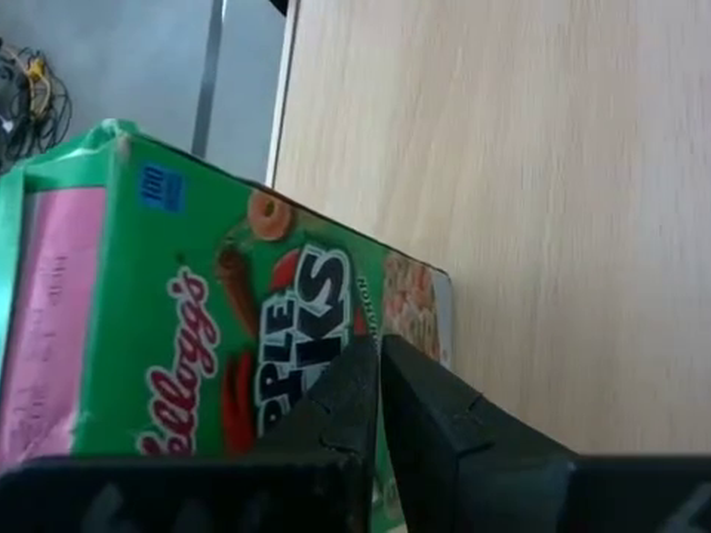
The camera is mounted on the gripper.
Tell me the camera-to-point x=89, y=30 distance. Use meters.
2.083
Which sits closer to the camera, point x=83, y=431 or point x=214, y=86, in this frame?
point x=83, y=431
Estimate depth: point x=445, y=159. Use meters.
0.175
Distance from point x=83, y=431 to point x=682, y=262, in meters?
0.147
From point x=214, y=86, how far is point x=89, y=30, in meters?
0.987
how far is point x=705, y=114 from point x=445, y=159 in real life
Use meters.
0.076
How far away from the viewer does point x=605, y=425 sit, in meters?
0.136
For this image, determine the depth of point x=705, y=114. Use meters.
0.138
